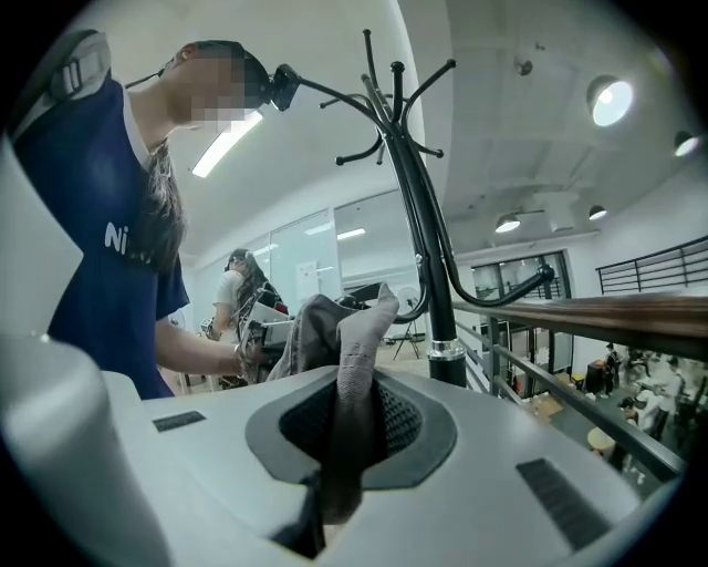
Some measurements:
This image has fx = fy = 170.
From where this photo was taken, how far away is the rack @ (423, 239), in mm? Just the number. 216
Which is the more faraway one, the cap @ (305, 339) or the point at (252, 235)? point at (252, 235)
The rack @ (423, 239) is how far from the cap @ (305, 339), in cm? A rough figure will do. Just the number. 19
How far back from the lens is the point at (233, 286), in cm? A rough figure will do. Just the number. 100
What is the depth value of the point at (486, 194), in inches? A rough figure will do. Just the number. 117
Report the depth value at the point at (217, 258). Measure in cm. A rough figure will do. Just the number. 293
